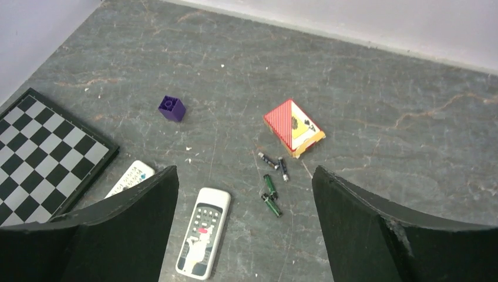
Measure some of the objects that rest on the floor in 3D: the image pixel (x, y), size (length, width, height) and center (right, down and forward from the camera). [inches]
purple block: [171, 108]; [1.6, 1.4, 1.7]; [-5.8, -2.3, 19.5] in

